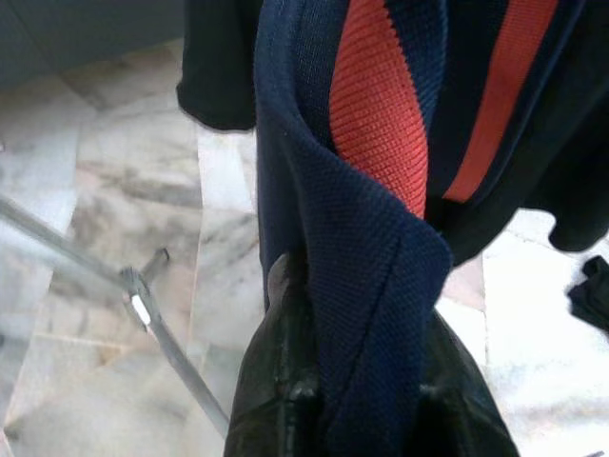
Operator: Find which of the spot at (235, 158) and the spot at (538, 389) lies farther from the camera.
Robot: the spot at (235, 158)
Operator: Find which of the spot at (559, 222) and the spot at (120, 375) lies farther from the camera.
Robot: the spot at (120, 375)
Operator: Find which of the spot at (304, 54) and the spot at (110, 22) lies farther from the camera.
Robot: the spot at (110, 22)
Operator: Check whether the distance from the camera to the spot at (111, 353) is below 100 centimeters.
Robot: yes
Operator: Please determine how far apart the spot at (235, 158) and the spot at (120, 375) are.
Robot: approximately 56.4 centimeters
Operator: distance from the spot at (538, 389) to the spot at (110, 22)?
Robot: approximately 115.2 centimeters
